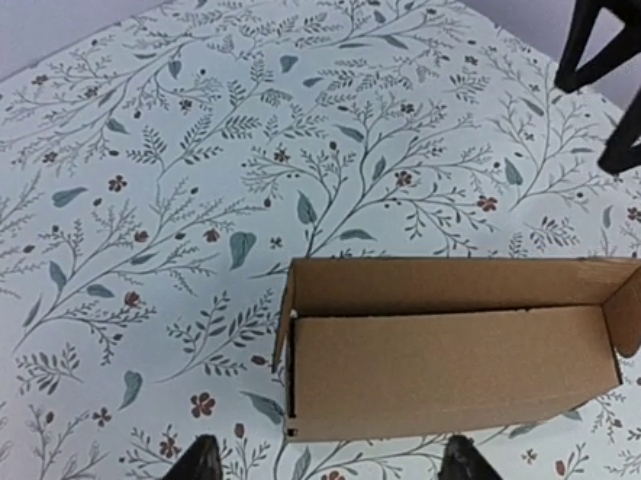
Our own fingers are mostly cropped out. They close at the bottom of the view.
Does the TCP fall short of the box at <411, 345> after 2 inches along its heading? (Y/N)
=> Y.
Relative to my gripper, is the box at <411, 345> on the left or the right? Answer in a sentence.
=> To center on the box at <411, 345>, the arm must translate right.
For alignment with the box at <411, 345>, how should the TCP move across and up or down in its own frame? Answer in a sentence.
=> To line the gripper up with the box at <411, 345> in its own frame, it should move 1.5 inches to the right and 2.8 inches down.
